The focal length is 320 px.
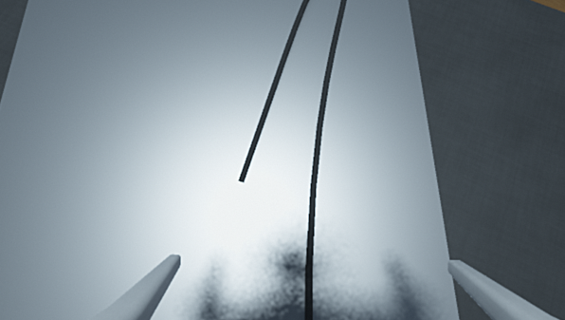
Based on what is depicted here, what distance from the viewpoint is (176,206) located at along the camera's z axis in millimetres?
216

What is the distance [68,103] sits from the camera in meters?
0.228

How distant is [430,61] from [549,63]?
0.316ft

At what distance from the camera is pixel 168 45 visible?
0.242 m

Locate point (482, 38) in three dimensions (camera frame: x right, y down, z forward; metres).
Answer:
(0.164, -0.100, 0.256)

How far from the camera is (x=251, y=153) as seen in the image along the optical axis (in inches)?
8.72

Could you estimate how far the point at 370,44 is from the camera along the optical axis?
250mm

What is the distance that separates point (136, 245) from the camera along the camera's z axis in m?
0.210

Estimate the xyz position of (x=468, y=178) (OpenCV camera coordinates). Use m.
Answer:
(0.133, 0.012, 0.230)

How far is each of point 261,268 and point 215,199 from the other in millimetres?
54

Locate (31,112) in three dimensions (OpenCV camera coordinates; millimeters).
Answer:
(-185, -35, 226)

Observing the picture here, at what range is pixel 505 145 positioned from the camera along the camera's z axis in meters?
0.237

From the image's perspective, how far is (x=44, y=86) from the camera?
0.231m

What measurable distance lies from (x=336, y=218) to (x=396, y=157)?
6.3 centimetres

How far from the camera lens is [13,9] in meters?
0.245
